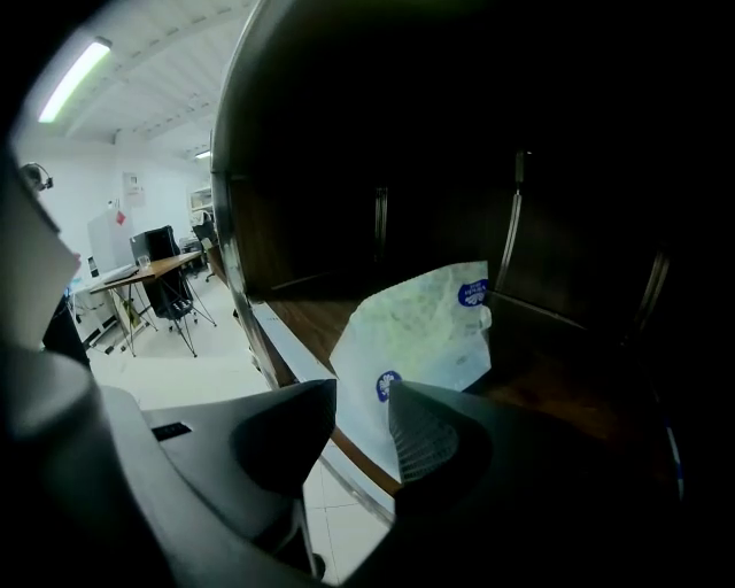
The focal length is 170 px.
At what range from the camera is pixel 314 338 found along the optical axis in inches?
7.98

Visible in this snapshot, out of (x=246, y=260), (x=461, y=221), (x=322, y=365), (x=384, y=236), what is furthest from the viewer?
(x=384, y=236)

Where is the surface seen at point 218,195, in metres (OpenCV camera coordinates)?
(-0.241, -0.160, 0.207)

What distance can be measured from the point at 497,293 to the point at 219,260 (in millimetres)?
592

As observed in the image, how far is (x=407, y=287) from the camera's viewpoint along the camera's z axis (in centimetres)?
10.8

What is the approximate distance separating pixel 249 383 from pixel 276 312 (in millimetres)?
1007

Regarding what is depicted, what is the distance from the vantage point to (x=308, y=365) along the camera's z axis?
16.7 cm

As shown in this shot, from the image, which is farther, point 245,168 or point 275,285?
point 275,285

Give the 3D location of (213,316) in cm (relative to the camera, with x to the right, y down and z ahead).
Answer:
(-160.0, 23.4, 144.2)

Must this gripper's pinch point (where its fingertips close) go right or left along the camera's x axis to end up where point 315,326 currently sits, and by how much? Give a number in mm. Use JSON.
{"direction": "left", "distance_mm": 62}

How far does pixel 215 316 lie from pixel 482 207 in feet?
7.198

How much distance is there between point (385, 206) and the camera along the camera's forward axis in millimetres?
476

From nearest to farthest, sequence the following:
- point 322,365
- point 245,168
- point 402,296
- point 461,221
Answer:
point 402,296 < point 322,365 < point 245,168 < point 461,221

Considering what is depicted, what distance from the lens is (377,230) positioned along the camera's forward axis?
505mm

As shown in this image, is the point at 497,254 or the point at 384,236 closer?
the point at 497,254

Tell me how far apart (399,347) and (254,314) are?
271 millimetres

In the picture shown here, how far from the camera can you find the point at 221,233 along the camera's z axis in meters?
0.232

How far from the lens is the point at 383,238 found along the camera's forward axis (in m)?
0.511

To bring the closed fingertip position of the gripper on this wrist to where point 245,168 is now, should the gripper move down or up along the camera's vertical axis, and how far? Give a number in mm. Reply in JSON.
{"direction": "up", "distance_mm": 260}

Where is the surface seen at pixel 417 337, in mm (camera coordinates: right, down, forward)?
(34, 29, 111)

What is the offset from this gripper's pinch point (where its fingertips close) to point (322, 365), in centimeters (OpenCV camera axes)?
(-3.8, 2.0, 5.9)

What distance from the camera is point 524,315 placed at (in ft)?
0.851

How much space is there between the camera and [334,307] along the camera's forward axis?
0.882 ft

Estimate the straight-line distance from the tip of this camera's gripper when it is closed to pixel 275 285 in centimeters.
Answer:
30.5

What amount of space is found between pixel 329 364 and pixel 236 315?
0.379 meters

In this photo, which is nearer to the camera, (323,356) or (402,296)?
(402,296)

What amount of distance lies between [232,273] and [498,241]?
52.3cm
